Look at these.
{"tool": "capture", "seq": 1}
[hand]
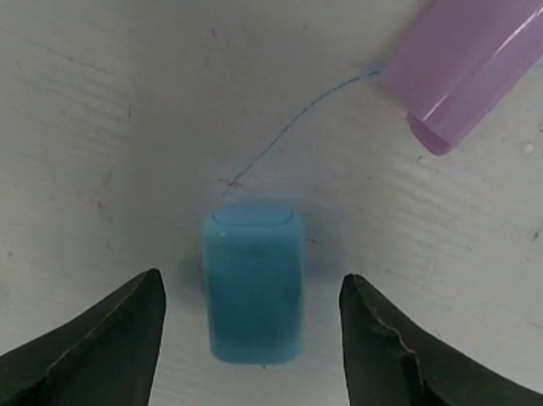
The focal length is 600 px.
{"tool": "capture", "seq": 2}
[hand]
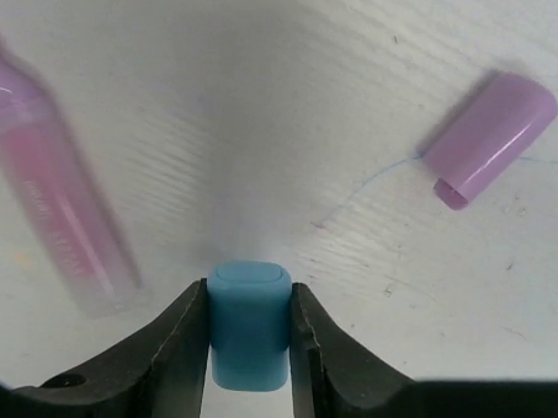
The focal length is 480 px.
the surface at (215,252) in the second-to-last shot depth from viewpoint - 137 mm.
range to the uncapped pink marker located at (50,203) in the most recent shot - 162 mm.
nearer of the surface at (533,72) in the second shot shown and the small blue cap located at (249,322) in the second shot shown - The small blue cap located at (249,322) in the second shot shown.
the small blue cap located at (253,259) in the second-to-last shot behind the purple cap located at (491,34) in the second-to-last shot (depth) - 26 mm.
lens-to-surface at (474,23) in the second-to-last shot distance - 113 mm.
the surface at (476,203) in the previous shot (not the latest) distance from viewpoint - 147 mm.
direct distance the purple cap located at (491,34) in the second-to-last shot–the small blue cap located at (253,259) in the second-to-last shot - 68 mm.
